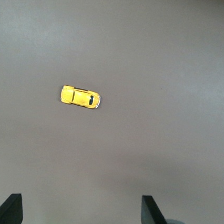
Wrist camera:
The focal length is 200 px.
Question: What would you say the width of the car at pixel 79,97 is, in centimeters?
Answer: 4.4 cm

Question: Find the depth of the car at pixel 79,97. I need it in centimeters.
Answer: 54.5 cm

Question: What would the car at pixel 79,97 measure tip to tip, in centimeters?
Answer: 10.9 cm

